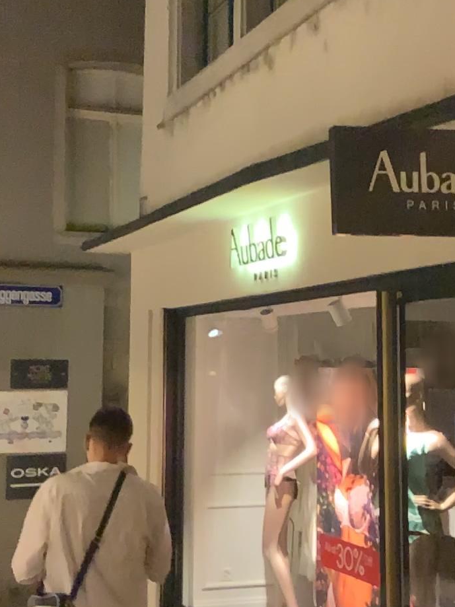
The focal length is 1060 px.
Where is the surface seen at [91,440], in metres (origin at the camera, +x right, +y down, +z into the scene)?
(-0.52, 0.52, 4.06)

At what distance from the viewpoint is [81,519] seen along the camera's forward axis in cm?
393

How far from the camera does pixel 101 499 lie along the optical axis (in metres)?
3.94

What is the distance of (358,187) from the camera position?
370cm

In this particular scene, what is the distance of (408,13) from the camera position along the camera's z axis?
4.48 meters

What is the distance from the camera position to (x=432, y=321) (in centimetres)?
497

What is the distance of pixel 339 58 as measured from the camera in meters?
4.80

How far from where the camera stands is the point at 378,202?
3.62 m

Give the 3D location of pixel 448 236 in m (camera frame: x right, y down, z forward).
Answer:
(0.77, -0.23, 3.68)

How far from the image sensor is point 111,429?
406cm

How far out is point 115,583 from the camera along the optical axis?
12.8ft
